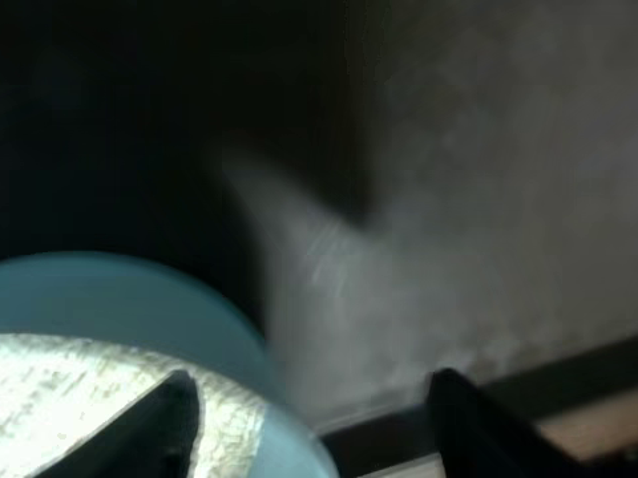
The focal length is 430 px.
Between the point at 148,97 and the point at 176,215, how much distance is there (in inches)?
1.06

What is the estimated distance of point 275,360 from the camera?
0.126m

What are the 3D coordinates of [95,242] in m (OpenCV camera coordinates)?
(-0.052, 0.001, 0.100)

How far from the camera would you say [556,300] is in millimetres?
137

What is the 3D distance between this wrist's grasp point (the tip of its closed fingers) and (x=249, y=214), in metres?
0.043

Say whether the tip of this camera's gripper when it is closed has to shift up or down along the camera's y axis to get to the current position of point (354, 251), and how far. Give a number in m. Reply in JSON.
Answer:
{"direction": "up", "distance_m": 0.030}

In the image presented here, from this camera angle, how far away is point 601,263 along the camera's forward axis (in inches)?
5.26

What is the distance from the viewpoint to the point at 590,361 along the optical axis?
155 millimetres

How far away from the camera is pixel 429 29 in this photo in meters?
0.093

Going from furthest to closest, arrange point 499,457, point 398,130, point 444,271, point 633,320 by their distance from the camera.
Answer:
point 633,320 > point 444,271 > point 398,130 > point 499,457

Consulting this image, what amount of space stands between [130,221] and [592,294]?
0.139m

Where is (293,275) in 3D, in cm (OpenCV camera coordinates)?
(-0.7, 1.0, 11.4)

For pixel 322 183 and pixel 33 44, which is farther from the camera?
pixel 322 183

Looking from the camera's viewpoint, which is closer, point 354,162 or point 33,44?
point 33,44

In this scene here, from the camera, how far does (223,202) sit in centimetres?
10.1

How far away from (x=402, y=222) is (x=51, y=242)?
85 mm

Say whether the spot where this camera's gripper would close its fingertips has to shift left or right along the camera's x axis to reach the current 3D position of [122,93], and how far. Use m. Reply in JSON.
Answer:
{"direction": "left", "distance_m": 0.037}

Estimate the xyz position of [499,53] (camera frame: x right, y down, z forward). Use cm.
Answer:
(4.1, -4.2, 9.8)

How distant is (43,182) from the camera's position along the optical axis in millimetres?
92

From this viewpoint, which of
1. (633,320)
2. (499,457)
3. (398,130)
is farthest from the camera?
(633,320)

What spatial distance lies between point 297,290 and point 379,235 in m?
0.026

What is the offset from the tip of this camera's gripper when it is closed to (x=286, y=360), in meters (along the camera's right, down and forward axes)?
(-0.007, 0.002, 0.032)

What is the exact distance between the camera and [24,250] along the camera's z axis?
0.098 m

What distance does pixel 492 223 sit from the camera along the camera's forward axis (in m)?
0.119

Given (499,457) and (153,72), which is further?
(153,72)

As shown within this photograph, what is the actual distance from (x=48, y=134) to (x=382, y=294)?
3.53 inches

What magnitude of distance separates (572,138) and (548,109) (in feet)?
0.038
